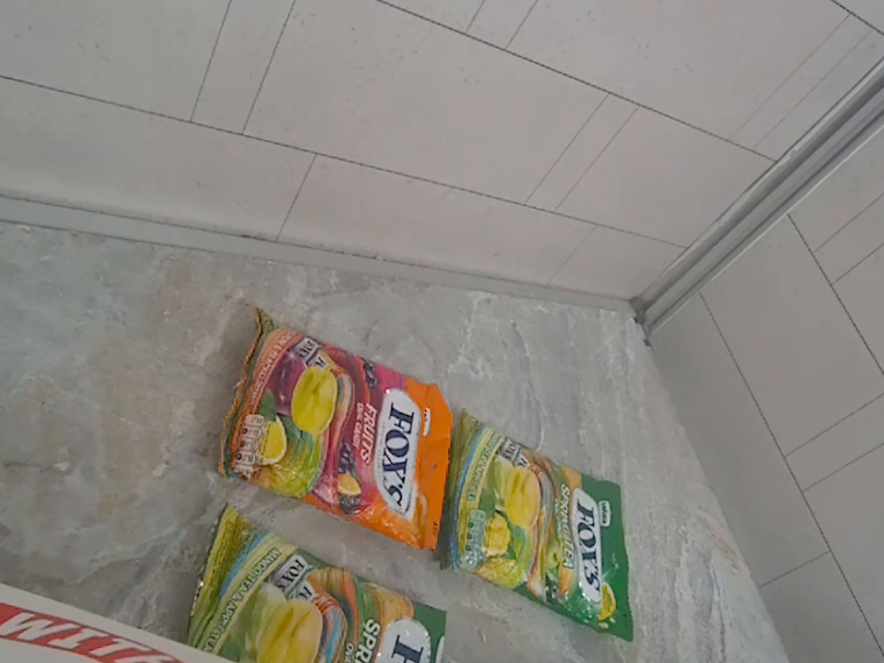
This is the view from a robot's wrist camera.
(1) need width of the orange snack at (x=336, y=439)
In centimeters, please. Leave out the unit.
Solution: 11.6
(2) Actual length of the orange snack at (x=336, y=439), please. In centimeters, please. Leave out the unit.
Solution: 16.3
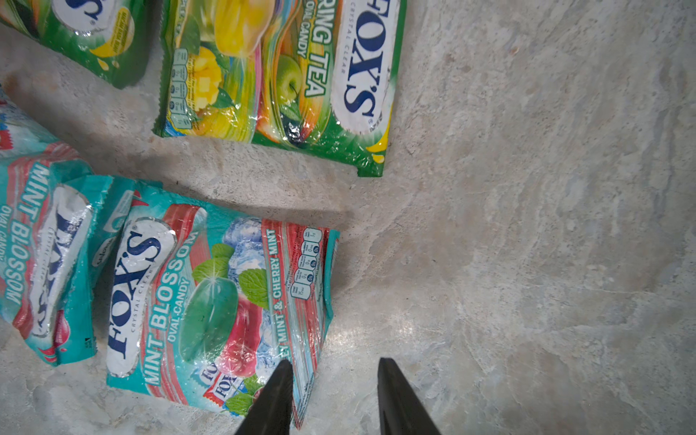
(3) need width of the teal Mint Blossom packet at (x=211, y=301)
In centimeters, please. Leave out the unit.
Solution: 14.2
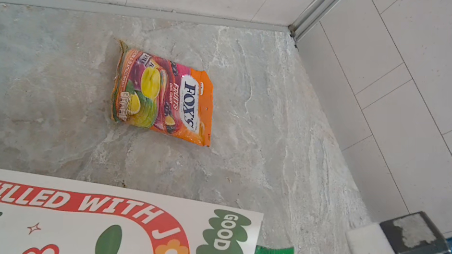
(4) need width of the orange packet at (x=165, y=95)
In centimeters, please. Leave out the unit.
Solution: 16.4
